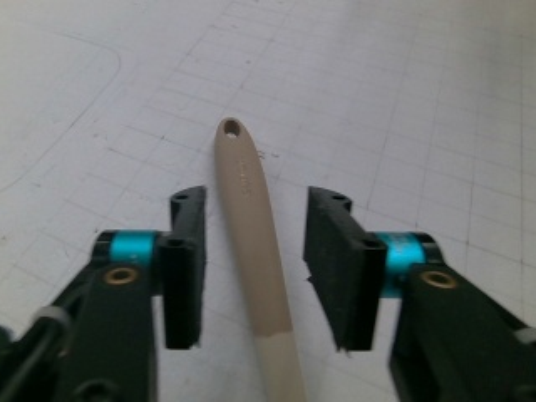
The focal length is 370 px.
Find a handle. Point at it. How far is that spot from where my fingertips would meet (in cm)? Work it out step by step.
Where the fingertips would meet: pixel (252, 225), depth ≈ 11.4 cm
Handle: pixel (252, 201), depth ≈ 17.0 cm
Ahead = object depth − fingertip depth = 17.0 − 11.4 = 5.6 cm
Right of the fingertips ≈ 0.5 cm
Down from the fingertips ≈ -0.7 cm
Total distance = √(ahead² + right² + down²) = √(5.6² + 0.5² + (-0.7)²) = 5.7 cm
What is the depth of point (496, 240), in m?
0.17
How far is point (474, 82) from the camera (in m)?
0.24
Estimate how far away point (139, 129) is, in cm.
21.5
